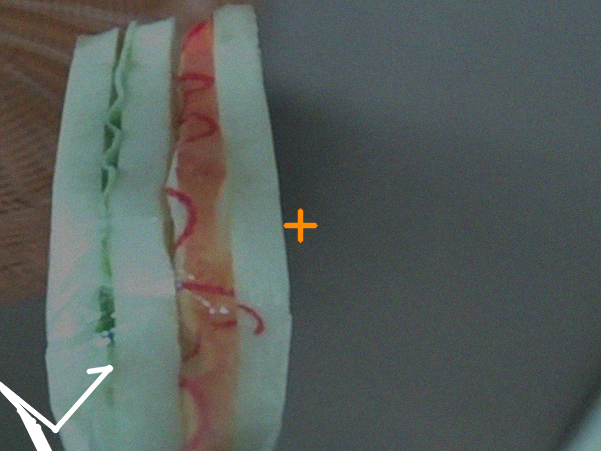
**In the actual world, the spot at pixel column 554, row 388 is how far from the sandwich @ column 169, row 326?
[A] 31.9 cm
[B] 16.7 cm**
[A]

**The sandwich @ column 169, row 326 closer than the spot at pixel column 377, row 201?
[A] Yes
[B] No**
[A]

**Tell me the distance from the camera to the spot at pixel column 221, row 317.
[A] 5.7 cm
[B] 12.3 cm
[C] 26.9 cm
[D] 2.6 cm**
[B]

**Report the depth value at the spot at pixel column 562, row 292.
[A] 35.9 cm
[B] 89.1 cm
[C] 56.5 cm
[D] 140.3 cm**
[A]

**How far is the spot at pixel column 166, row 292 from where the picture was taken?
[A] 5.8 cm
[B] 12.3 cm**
[B]

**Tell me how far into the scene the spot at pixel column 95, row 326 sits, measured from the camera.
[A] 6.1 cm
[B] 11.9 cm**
[B]

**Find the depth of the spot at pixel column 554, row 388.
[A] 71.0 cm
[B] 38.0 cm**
[B]

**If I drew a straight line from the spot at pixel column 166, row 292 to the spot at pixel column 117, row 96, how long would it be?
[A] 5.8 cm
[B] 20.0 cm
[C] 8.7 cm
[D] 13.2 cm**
[A]

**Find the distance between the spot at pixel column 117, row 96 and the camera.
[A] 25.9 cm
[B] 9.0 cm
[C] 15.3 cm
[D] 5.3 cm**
[C]

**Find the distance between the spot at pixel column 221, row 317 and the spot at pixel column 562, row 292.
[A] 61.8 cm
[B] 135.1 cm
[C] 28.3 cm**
[C]

